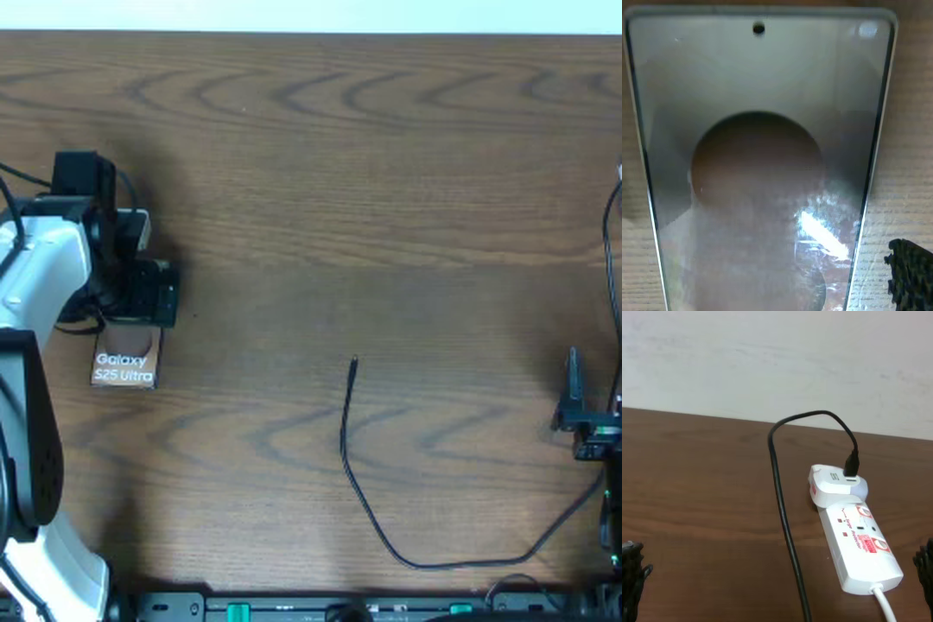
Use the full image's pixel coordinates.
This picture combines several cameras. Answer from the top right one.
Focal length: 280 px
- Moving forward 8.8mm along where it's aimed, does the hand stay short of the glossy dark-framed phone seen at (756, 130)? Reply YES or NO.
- YES
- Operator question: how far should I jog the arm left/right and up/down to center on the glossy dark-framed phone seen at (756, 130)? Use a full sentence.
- The alignment correction needed for the glossy dark-framed phone seen at (756, 130) in the gripper's own frame is 0mm left and 37mm up.
